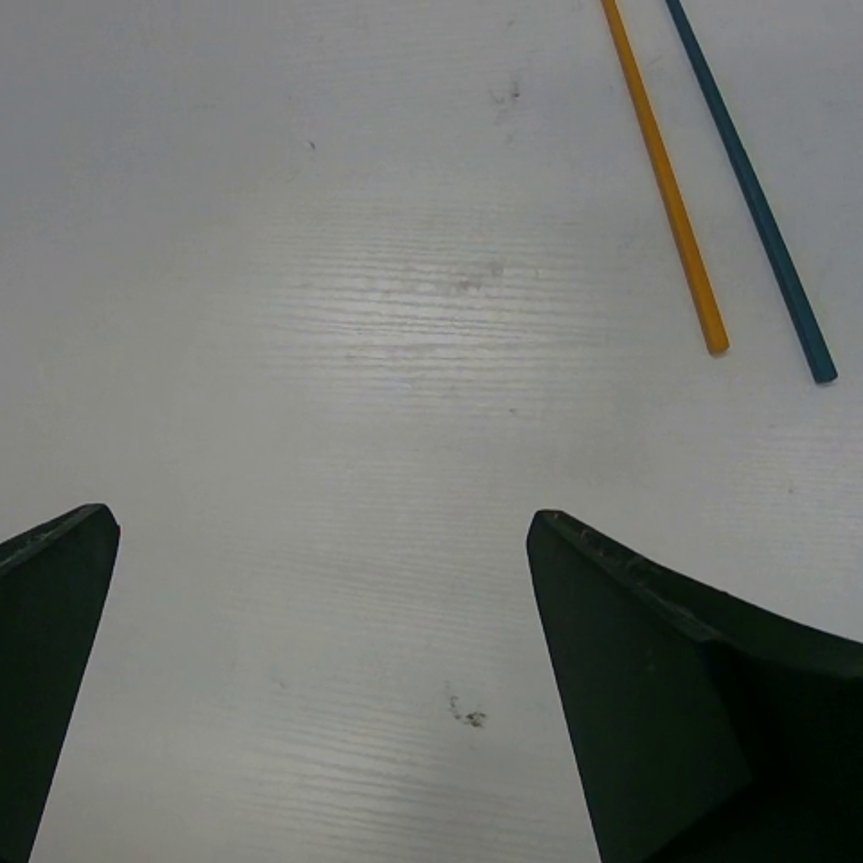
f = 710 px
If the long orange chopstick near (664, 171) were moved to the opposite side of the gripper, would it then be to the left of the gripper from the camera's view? Yes
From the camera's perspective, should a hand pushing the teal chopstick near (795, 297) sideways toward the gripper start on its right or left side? Right
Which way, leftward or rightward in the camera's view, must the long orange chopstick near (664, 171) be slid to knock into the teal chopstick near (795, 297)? Rightward
